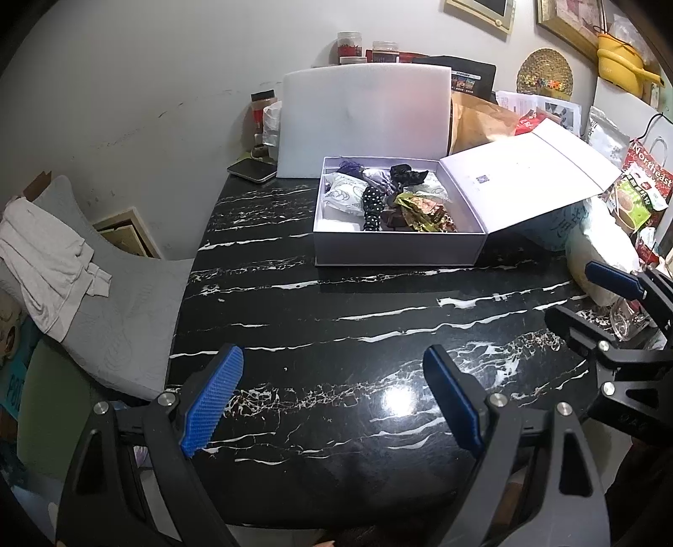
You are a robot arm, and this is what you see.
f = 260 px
Q: Find the difference in distance from the camera, the surface at <236, 358> versus the surface at <200, 430>.
A: 0.040 m
Q: How much larger is the depth of the surface at <154, 134> than that of the surface at <242, 467>?
A: 0.372 m
Q: How far is the surface at <303, 94> beyond the surface at <242, 292> as seen from the camera?
A: 0.120 m
Q: Next, the distance between the surface at <242, 292> and the surface at <303, 94>.
A: 0.417 m
Q: Estimate depth: the surface at <271, 180>.
A: 0.524 m
